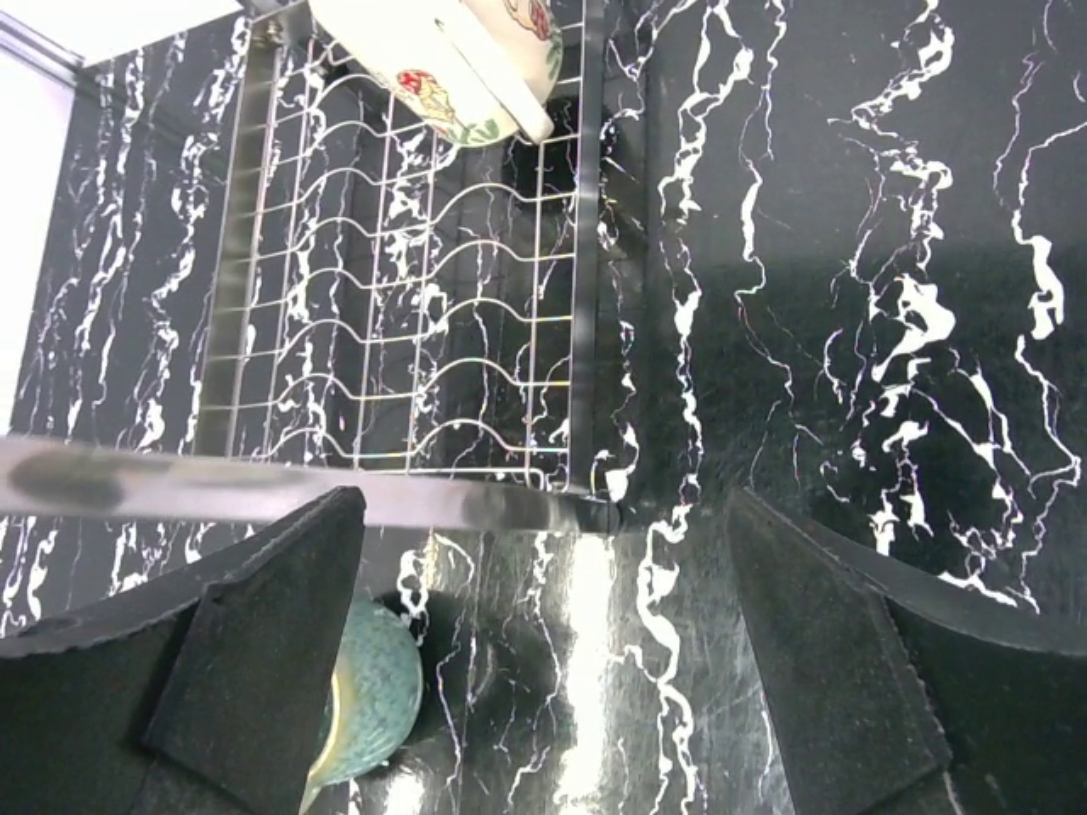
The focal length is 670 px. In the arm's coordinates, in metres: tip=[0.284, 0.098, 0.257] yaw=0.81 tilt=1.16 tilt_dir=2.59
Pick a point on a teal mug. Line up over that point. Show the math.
Teal mug: pixel (376, 695)
Going straight down, the gripper lands at: (741, 544)
Offset right in the image ≈ -0.196 m
Offset up in the image ≈ -0.080 m
Image right, in the arm's axes = (cos(yaw), sin(yaw)) = (cos(0.81), sin(0.81)) = (0.689, 0.724)
Image up, in the arm's axes = (-sin(yaw), cos(yaw)) = (-0.724, 0.689)
Move = offset right × image right + offset up × image up = -0.196 × (0.689, 0.724) + (-0.080) × (-0.724, 0.689) = (-0.077, -0.197) m
New position = tip + move = (0.284, 0.098) + (-0.077, -0.197) = (0.207, -0.099) m
Distance to move = √((-0.077)² + (-0.197)²) = 0.212 m
Already lined up (within 0.02 m)? 0.212 ≥ 0.02, so no
